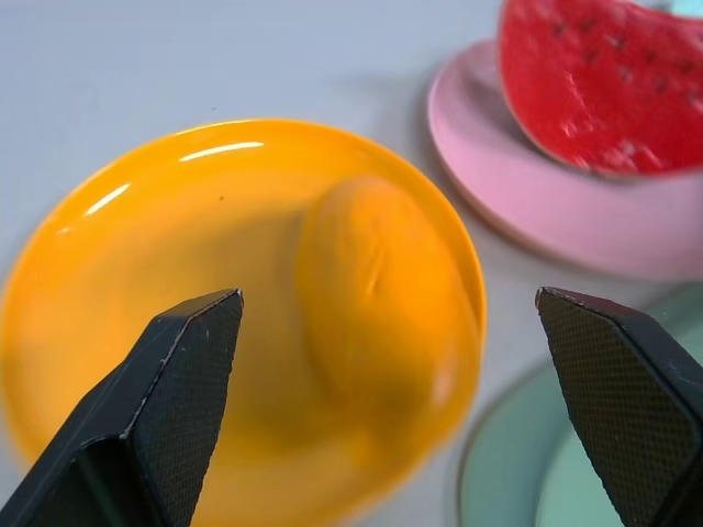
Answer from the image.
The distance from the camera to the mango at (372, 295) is 0.138 m.
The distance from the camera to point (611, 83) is 0.230 m.
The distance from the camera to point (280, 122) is 0.229 m.
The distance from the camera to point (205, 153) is 0.224 m.
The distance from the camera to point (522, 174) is 0.240 m.
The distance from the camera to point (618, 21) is 0.220 m.
